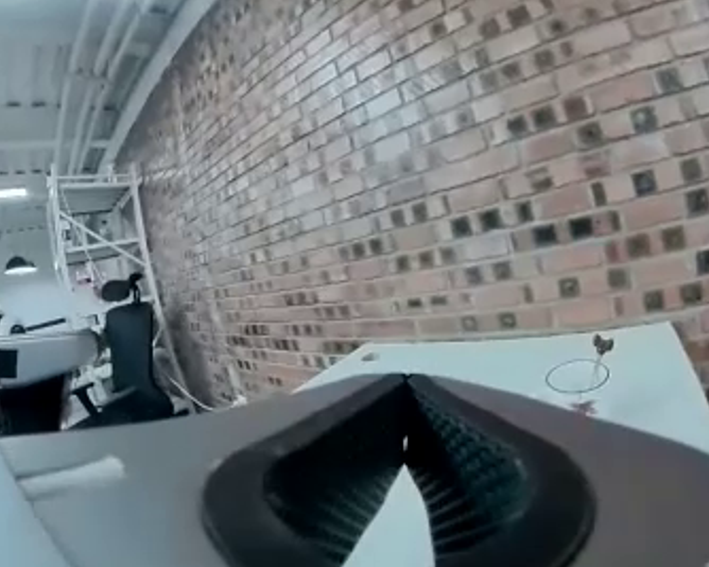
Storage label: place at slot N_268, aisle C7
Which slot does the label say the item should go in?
Slot N_268

I'd like to know which is nearer the camera: the spot near x=578, y=376 or the spot at pixel x=427, y=58. Answer in a sentence.
It looks like the spot near x=578, y=376 is nearer.

From the viewpoint of this shot, is the spot at pixel x=574, y=289 under 46 inches away?
yes

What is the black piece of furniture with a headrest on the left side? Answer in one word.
Chair

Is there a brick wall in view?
Yes, there is.

If I'm looking through this camera, how far away is the spot at pixel x=620, y=52? Give it in inches. Roughly is fine. Tell me briefly.
Roughly 15 inches.

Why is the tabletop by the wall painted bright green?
The tabletop by the wall isn't green; it is white.

